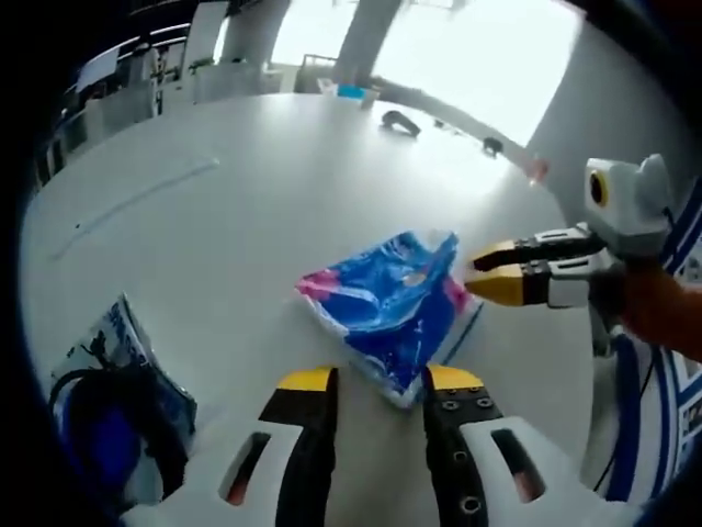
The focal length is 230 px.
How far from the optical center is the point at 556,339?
214mm

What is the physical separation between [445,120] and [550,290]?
7.284 feet

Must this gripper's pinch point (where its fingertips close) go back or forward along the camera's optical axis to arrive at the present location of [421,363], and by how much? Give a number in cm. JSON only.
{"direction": "forward", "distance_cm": 2.1}

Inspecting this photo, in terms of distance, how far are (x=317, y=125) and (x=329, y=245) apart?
39.6 cm

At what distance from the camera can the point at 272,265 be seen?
0.171m

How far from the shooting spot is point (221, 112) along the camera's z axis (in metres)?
0.406

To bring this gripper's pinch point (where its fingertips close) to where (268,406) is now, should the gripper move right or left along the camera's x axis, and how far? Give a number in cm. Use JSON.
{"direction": "left", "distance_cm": 3.8}

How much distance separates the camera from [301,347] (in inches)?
5.38

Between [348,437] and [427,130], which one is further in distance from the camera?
[427,130]

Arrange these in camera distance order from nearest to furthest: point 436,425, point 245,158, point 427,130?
point 436,425 → point 245,158 → point 427,130

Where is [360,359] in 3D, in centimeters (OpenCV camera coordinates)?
(-0.8, 5.8, 14.2)

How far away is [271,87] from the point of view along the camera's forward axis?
2072 mm

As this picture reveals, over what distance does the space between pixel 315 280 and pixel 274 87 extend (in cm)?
329.6

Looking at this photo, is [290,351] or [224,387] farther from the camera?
[290,351]

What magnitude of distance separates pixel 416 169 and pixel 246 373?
1.359 feet

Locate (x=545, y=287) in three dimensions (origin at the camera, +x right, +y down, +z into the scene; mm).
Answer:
(124, 12, 134)

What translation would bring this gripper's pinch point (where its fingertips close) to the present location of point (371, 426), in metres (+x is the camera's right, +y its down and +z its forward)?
(0.002, 0.042, -0.009)

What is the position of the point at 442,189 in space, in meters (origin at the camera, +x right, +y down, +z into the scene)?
(0.122, -0.141, 0.378)

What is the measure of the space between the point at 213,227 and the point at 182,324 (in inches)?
3.85

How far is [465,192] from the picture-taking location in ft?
1.342

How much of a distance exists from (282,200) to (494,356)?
257 mm

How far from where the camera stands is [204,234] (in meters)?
0.167

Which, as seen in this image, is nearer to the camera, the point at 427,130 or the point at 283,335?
the point at 283,335

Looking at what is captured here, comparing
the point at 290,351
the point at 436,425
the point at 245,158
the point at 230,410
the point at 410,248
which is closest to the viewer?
the point at 436,425

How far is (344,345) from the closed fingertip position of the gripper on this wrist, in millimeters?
28

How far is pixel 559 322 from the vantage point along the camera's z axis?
0.788ft

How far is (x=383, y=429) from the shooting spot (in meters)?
0.116
